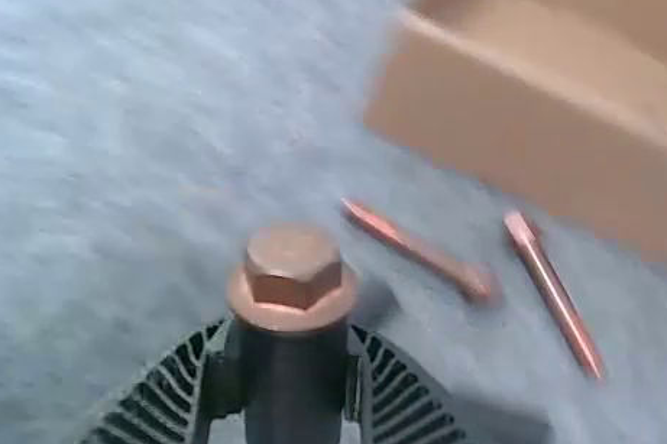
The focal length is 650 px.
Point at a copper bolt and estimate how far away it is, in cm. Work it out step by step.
Location: (524, 236)
Endpoints: (512, 212), (595, 377)
Size in the image = √((595 - 512)² + (377 - 212)²) = 185 px
Actual size ≈ 7.8 cm
Distance from the camera = focal length × actual size / size in the image = 650 × 7.8 / 185 = 27.4 cm
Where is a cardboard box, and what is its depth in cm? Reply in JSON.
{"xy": [579, 64], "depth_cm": 39.8}
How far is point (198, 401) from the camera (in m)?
0.10
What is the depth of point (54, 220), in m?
0.26
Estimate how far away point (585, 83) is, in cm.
38.8
